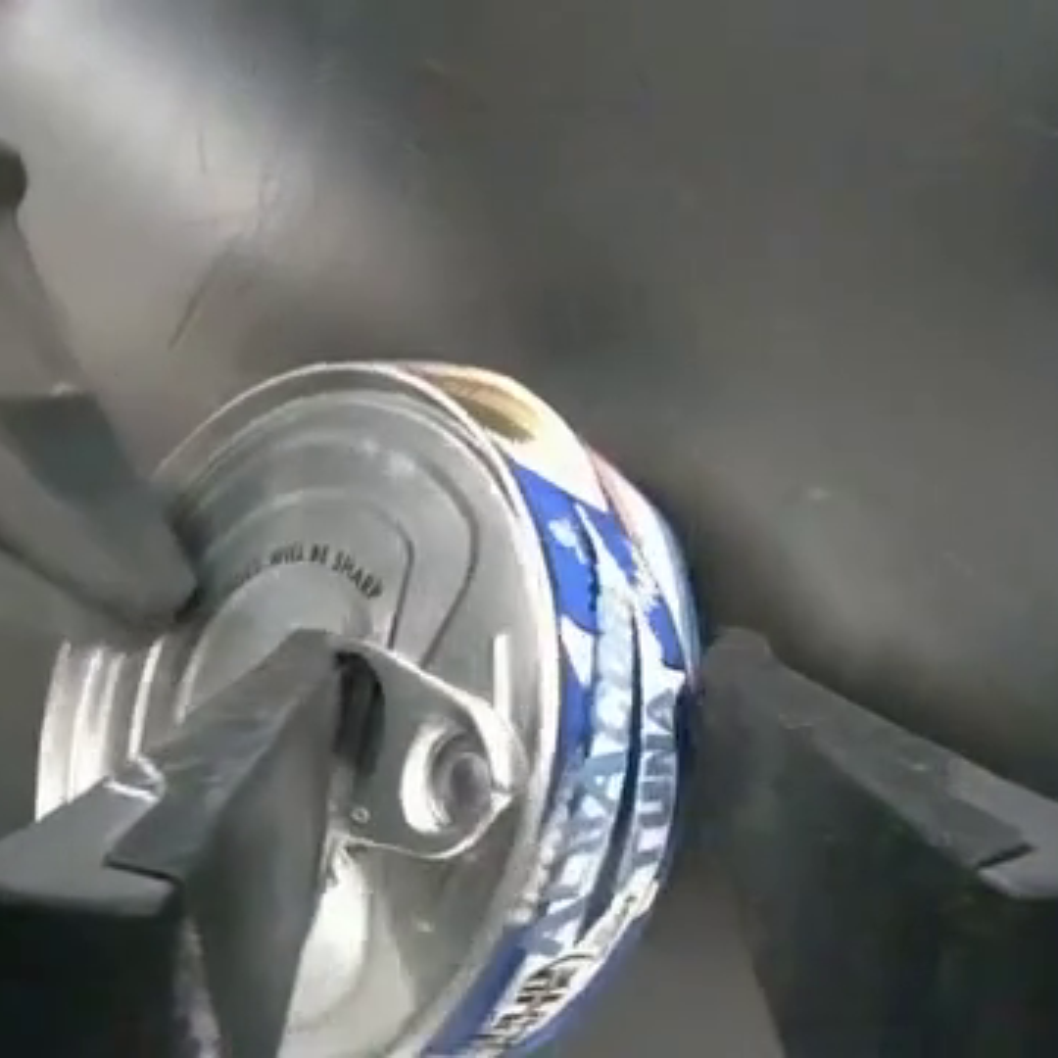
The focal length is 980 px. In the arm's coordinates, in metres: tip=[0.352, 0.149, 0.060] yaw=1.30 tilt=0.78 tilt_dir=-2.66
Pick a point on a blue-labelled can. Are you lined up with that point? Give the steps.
Blue-labelled can: pixel (474, 733)
Spot straight below the gripper: (546, 694)
Gap right in the image ≈ -0.003 m
Gap up in the image ≈ -0.004 m
Image right, in the arm's axes = (cos(yaw), sin(yaw)) = (cos(1.30), sin(1.30)) = (0.267, 0.964)
Image up, in the arm's axes = (-sin(yaw), cos(yaw)) = (-0.964, 0.267)
Move = gap right · image right + gap up · image up = -0.003 · (0.267, 0.964) + (-0.004) · (-0.964, 0.267) = (0.003, -0.004) m
Target = tip + move = (0.352, 0.149) + (0.003, -0.004) = (0.355, 0.145) m
Distance to move = √(0.003² + (-0.004)²) = 0.005 m
Lined up (within 0.02 m)? 0.005 < 0.02, so yes
